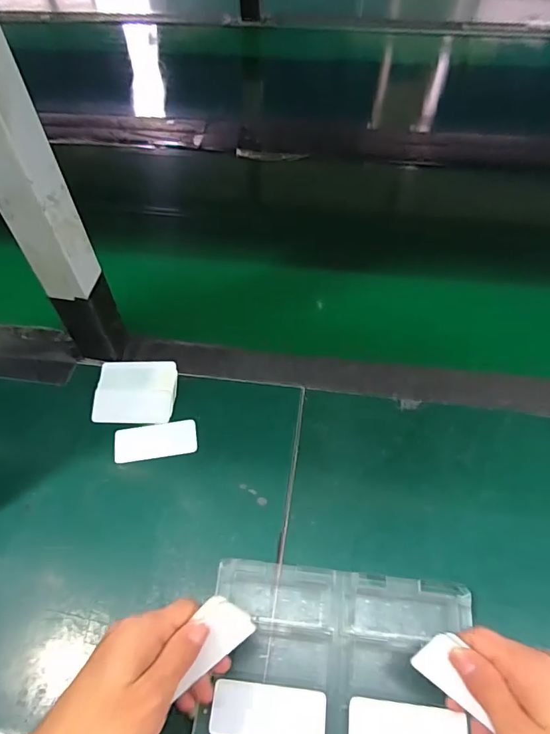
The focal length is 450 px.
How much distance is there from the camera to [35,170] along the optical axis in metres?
0.349

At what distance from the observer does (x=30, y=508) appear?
39.9cm

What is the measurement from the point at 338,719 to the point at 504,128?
103.93 inches

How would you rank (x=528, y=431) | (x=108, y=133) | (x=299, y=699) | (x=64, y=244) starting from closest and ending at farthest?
(x=299, y=699), (x=64, y=244), (x=528, y=431), (x=108, y=133)

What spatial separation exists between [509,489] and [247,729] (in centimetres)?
30.2

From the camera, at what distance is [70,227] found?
0.395 metres

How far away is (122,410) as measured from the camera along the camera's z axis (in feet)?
1.532

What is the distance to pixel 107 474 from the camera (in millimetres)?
427

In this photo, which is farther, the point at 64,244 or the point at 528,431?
the point at 528,431

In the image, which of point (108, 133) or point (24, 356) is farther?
point (108, 133)

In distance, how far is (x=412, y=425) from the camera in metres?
0.449

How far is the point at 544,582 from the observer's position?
0.354 metres

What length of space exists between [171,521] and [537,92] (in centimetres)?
251.5

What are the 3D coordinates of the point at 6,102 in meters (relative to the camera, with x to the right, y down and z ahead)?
(-0.176, -0.167, 0.320)

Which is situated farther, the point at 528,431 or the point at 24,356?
the point at 24,356

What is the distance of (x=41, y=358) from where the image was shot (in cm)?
52.1

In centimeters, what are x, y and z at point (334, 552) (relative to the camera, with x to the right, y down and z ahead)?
(5.1, 16.4, 36.7)

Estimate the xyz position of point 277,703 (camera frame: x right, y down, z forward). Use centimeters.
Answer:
(0.2, 24.8, 29.1)

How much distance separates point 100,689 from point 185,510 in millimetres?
187

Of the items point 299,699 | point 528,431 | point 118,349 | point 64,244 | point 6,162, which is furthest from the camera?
point 118,349

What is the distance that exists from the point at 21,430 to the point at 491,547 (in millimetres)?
470

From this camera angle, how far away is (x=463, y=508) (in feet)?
1.293

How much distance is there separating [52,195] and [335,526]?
0.355 metres
